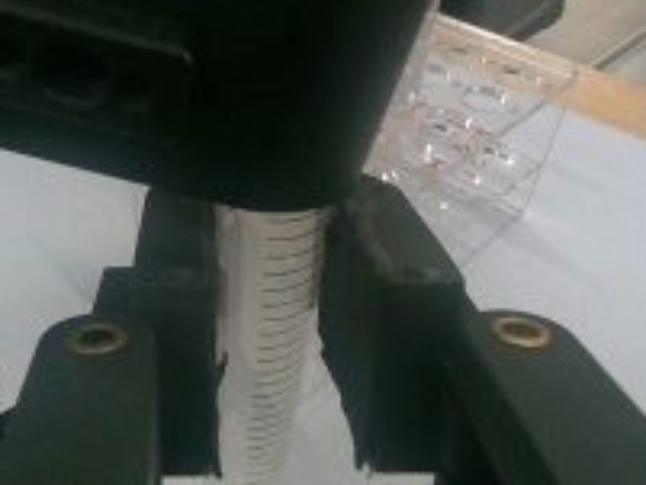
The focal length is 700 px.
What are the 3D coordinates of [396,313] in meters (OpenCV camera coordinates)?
(0.007, 0.007, 0.076)

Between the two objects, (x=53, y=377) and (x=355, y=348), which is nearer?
(x=53, y=377)

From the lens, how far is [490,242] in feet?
1.020

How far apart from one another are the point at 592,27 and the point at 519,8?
532mm

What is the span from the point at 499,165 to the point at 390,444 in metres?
0.282

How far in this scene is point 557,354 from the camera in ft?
0.240

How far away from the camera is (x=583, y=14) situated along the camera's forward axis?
226.4cm

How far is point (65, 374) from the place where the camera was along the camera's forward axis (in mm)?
63

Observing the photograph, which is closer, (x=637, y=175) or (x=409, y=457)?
(x=409, y=457)

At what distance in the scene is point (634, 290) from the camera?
0.300 m

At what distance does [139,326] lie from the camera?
71mm

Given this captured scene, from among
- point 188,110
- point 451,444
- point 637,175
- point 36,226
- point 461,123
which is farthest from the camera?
point 637,175

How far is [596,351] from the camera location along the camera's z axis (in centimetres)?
27.2

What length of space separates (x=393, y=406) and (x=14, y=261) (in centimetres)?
23.2

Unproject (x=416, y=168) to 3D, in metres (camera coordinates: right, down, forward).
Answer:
(0.028, -0.024, 0.229)

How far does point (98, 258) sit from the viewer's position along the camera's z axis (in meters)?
0.278

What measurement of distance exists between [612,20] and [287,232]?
2433 millimetres

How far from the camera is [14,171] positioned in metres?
0.314

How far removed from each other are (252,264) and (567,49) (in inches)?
85.39

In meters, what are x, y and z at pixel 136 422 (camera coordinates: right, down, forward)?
(-0.016, 0.016, 0.059)

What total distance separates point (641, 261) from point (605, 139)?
9.6cm

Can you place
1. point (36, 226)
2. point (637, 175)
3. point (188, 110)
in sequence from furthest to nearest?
point (637, 175), point (36, 226), point (188, 110)

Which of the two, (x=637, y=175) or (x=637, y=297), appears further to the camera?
(x=637, y=175)
